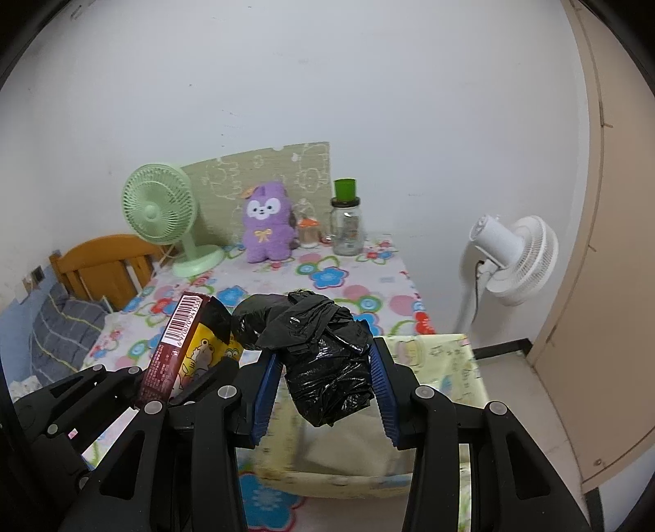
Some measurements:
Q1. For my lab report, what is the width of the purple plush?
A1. Approx. 0.121 metres.

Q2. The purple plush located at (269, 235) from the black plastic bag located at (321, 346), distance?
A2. Approx. 0.541 metres.

